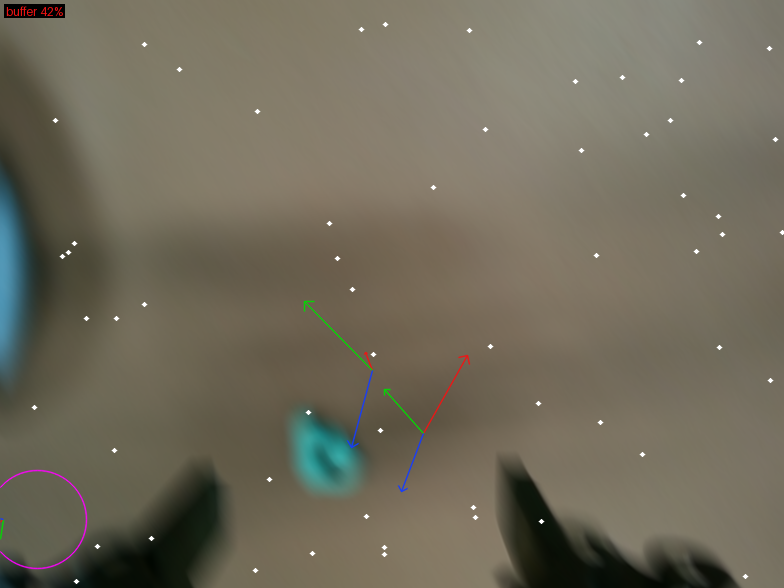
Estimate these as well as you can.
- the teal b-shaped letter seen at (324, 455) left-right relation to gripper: left
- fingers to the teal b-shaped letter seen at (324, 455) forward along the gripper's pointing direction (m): 0.050
